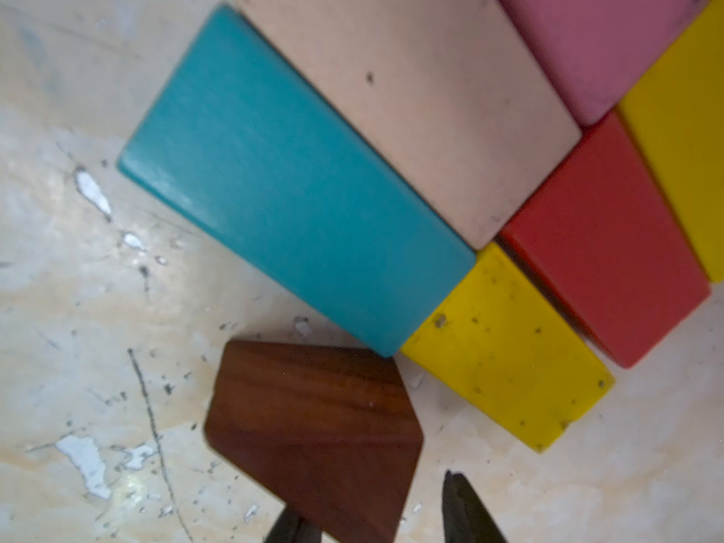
distance gripper fingertips→the yellow block near column 703, row 115 (mm)?
Answer: around 110 mm
Is the brown triangle block near column 311, row 421 sitting left or right of the fingertips?
Answer: left
Can you see if the pink block near column 597, row 19 is left of the fingertips?
Answer: nope
Does the robot need to move its hand up or down, as its camera sees things, to point at the brown triangle block near column 311, row 421?
Answer: up
